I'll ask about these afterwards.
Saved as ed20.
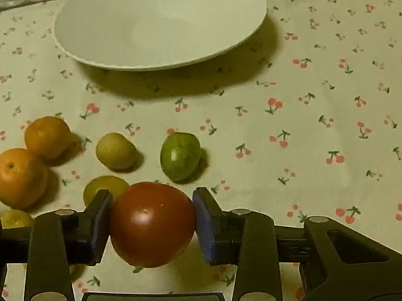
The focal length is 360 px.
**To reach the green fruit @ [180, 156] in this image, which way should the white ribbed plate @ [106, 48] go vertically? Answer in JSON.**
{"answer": "down"}

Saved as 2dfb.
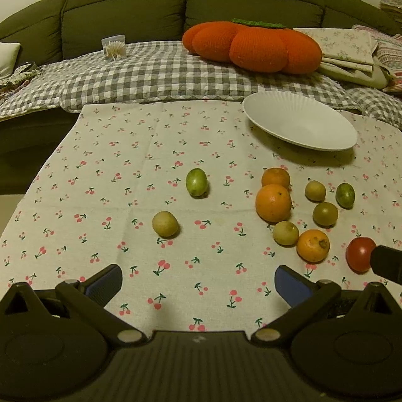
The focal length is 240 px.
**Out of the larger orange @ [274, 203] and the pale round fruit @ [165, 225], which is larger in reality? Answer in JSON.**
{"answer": "larger orange"}

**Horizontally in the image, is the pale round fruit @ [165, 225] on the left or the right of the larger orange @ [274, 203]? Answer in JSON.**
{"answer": "left"}

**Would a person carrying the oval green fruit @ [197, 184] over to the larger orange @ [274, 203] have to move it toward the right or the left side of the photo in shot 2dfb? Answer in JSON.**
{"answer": "right"}

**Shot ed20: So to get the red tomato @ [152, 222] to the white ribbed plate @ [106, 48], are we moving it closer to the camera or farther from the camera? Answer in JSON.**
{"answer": "farther"}

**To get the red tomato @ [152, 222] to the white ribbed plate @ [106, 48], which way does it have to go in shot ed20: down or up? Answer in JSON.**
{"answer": "up"}

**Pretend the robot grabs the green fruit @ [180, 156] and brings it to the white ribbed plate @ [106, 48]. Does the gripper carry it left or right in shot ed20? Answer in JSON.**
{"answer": "left"}

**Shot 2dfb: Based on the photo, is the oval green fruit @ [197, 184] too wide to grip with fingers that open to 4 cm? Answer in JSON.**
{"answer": false}

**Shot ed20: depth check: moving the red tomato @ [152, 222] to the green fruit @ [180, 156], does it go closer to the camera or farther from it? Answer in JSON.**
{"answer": "farther"}

